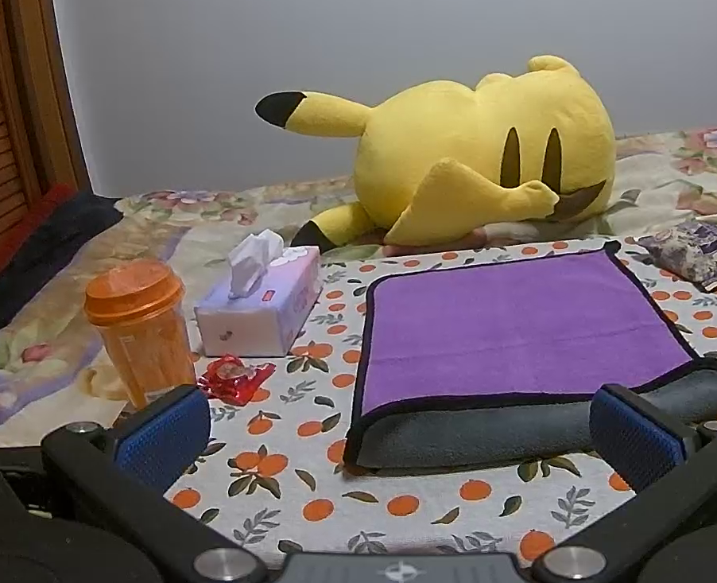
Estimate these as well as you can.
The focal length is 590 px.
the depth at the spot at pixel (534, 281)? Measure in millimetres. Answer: 642
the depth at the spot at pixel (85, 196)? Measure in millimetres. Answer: 1047
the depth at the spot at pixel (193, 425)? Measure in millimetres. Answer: 136
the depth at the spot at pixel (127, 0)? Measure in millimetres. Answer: 1763
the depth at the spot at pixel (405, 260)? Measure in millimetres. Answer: 768
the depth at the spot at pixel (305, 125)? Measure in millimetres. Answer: 835
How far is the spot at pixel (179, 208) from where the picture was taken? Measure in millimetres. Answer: 1097
